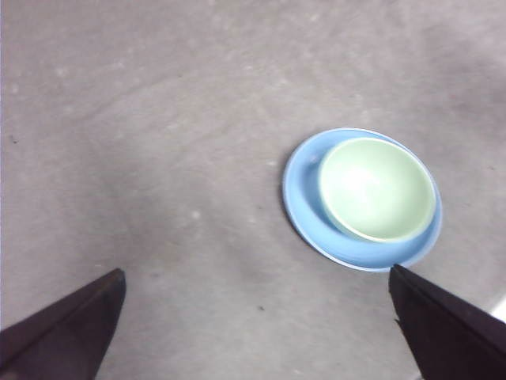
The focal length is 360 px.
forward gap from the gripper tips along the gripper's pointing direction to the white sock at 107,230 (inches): White sock not visible.
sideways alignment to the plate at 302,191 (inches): 2 to the right
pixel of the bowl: 377,188
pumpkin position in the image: Pumpkin not found.
